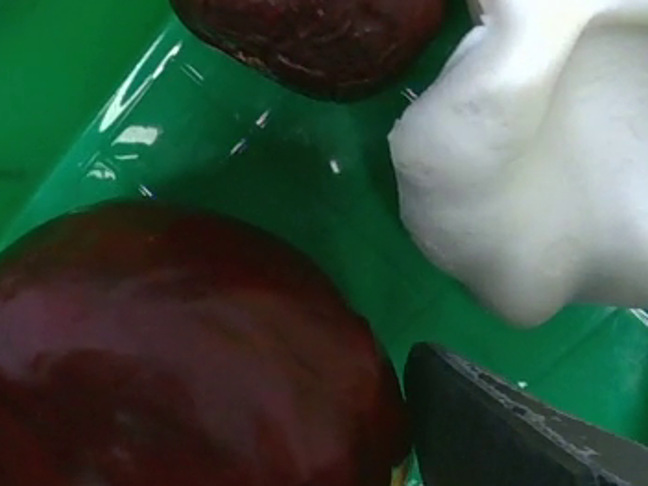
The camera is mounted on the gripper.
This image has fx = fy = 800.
Prompt: If I'm looking through this camera, how far away is the spot at pixel <143, 448>? Answer in a sentence.
Response: Along the camera's viewing axis, the spot at pixel <143, 448> is 0.116 meters out.

Prompt: What's the camera depth reading for the spot at pixel <493, 217>? Answer in a sentence.
Response: The z-distance from the camera to the spot at pixel <493, 217> is 0.134 meters.

Prompt: What distance separates the spot at pixel <523, 161> from the camera? Answer in a sentence.
Response: Measured from the camera, the spot at pixel <523, 161> is 0.130 meters away.

